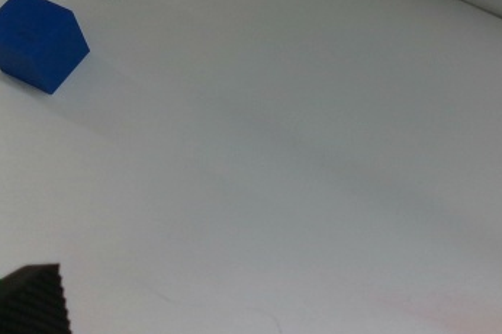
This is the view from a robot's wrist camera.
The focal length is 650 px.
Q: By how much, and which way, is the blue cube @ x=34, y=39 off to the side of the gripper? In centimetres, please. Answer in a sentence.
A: Measured left/right from the fingertips, the blue cube @ x=34, y=39 sits 21.9 cm left.
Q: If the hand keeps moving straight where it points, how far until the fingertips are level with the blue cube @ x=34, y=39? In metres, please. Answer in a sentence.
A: The along-axis distance from the fingertips to the blue cube @ x=34, y=39 works out to 0.376 m.
